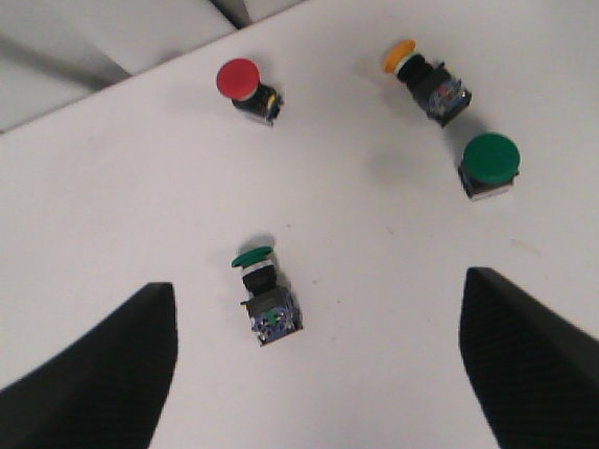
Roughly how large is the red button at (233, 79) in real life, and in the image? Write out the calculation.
True size ≈ 3.7 cm
Edge pixels: (217, 79), (259, 79)
Size in pixels = 259 − 217 = 42 px
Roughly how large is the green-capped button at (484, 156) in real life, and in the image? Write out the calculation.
True size ≈ 3.7 cm
Edge pixels: (465, 151), (517, 165)
Size in pixels = √((517 − 465)² + (165 − 151)²) = 54 px
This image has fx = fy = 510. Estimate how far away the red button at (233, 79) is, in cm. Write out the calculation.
Depth = focal length × true size / size in pixels = 510 × 3.7 / 42 = 44.9 cm
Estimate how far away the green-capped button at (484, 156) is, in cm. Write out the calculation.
Depth = focal length × true size / size in pixels = 510 × 3.7 / 54 = 34.9 cm
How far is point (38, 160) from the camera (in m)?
0.555
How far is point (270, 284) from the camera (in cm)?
43.0
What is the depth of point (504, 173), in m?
0.364
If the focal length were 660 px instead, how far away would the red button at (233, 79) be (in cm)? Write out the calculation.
Depth = focal length × true size / size in pixels = 660 × 3.7 / 42 = 58.1 cm
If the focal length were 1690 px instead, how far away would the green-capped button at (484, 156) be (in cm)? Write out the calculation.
Depth = focal length × true size / size in pixels = 1690 × 3.7 / 54 = 115.8 cm
